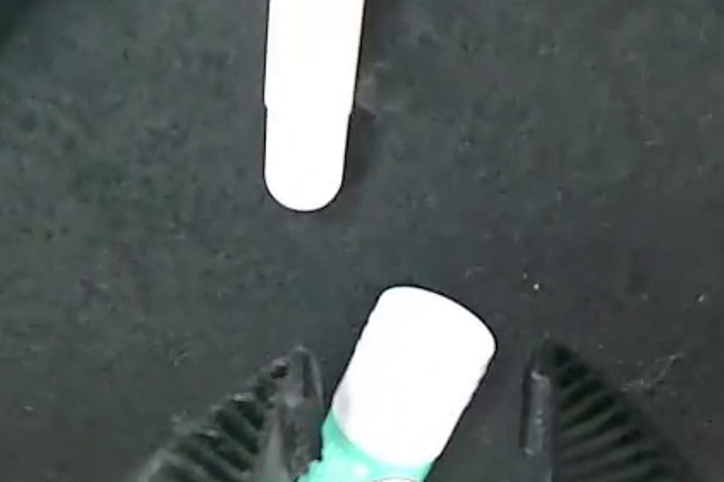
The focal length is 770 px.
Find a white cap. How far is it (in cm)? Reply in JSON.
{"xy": [306, 136], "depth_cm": 11.1}
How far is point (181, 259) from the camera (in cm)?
12.6
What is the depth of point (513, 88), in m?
0.115
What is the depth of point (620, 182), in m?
0.122
